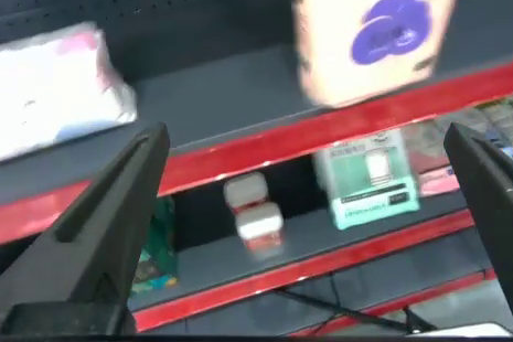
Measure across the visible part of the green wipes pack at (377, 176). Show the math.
True size ≈ 17.8 cm
Edge pixels: (327, 191), (409, 168)
Size in pixels = √((409 - 327)² + (191 - 168)²) = 85 px
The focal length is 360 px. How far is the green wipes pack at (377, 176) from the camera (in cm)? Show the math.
Depth = focal length · true size / size in pixels = 360 · 17.8 / 85 = 75.4 cm
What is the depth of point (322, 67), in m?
0.36
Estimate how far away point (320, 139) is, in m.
0.40
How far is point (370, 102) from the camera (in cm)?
39.7
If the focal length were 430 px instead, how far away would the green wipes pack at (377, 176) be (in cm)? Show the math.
Depth = focal length · true size / size in pixels = 430 · 17.8 / 85 = 90.0 cm
